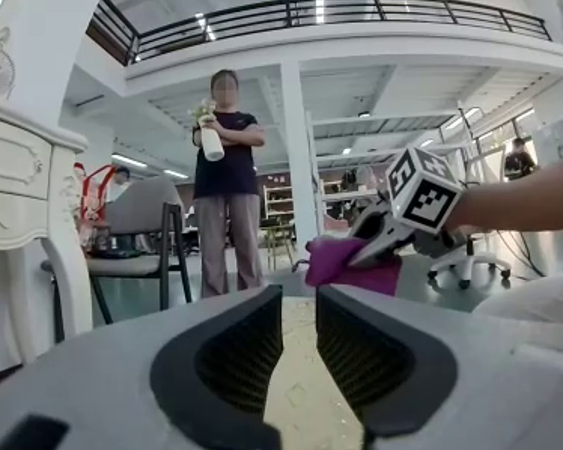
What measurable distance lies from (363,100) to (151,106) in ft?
11.949

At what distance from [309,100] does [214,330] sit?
13.135 feet

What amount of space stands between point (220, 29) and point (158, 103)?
5.127 ft

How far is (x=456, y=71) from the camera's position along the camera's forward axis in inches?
99.48

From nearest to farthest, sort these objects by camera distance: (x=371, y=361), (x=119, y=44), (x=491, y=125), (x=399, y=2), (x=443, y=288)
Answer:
(x=371, y=361) < (x=443, y=288) < (x=399, y=2) < (x=119, y=44) < (x=491, y=125)

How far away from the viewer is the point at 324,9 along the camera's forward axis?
2.228 m

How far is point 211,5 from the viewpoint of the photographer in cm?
274.8

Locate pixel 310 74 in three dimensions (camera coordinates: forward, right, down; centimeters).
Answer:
(277.2, 40.3, -213.8)

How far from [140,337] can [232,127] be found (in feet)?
4.280

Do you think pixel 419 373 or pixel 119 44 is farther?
pixel 119 44

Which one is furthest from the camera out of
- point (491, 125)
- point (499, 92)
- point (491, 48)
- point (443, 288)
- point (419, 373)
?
point (491, 125)

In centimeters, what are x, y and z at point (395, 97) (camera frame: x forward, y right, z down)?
(331.4, 202.5, -220.9)

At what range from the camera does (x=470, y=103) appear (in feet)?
10.905

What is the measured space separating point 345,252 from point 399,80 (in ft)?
12.567

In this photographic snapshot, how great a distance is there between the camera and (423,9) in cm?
199.7

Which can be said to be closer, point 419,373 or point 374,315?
point 419,373

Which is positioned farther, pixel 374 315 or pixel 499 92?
pixel 499 92

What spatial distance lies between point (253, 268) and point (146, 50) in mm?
3642

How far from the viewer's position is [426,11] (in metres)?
1.991

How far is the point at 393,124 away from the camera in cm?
258.1

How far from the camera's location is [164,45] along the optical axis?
2558 millimetres

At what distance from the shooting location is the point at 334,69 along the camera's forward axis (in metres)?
2.674

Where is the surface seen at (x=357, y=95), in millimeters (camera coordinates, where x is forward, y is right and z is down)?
(3333, 1300, -2181)
